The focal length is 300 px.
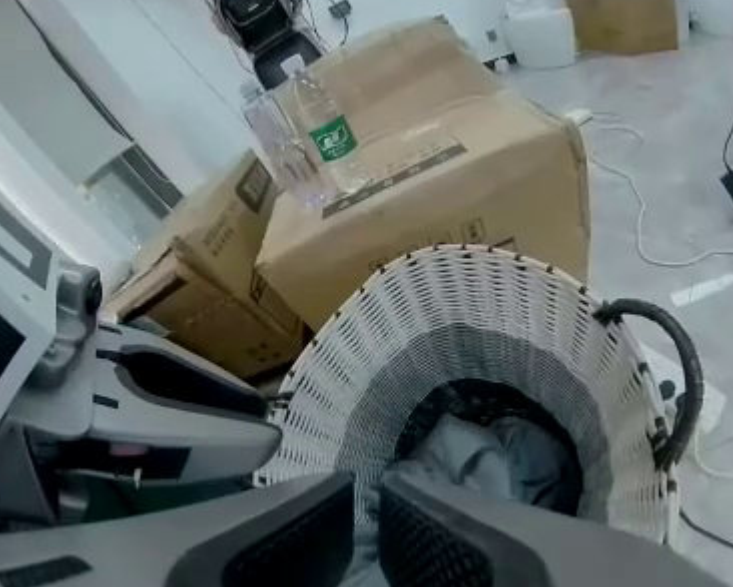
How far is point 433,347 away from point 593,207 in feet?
2.536

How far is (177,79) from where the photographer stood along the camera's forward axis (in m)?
1.674

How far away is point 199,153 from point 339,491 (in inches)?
84.67

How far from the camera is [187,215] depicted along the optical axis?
79.5 cm

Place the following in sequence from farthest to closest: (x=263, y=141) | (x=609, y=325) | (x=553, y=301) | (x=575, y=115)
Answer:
(x=575, y=115) > (x=263, y=141) > (x=553, y=301) > (x=609, y=325)

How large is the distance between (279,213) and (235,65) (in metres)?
2.439

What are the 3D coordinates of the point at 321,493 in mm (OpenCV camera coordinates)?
(-15, 65, 85)

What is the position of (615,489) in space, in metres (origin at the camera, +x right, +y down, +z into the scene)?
(0.234, 0.177, 0.196)

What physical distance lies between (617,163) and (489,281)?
1.045 metres

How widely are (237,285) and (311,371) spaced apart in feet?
1.497

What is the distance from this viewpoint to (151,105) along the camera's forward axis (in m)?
1.420

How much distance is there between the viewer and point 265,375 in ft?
3.022

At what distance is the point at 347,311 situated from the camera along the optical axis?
1.239 ft

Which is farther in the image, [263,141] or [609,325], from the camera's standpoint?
[263,141]

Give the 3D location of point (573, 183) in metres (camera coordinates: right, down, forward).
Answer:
(0.309, -0.173, 0.395)

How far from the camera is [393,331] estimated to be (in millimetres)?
438

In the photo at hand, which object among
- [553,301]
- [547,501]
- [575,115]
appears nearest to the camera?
[553,301]

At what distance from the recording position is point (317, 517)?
73 millimetres

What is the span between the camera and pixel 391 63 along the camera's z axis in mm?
647

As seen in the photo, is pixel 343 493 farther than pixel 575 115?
No

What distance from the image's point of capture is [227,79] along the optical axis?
212.1 centimetres

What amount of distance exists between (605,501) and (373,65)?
916 mm

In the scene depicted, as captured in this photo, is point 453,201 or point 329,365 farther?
point 453,201
